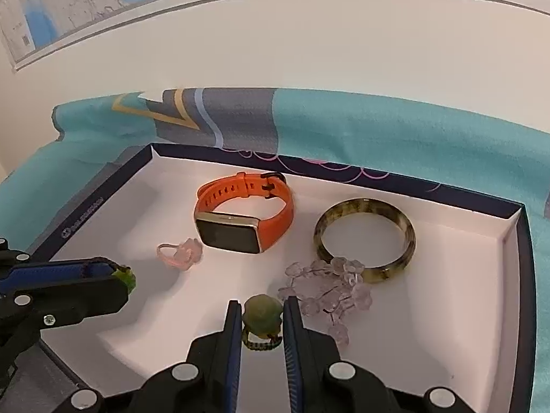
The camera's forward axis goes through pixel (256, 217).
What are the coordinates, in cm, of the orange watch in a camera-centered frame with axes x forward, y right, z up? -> [19.6, -1.8, -0.2]
